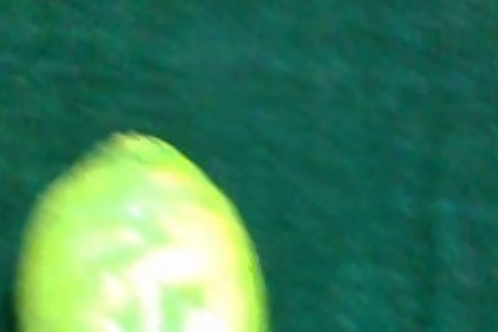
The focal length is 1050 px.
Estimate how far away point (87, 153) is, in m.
0.291
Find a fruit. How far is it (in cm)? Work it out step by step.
Pixel: (141, 317)
Endpoints: (17, 326), (268, 317)
Span in pixels = sqrt((268 - 17)**2 + (326 - 317)**2) = 251 px
Physical span ~ 5.8 cm
Depth = focal length * physical span / span in pixels = 1050 * 5.8 / 251 = 24.3 cm
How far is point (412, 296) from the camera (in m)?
0.308
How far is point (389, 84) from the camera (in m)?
0.310
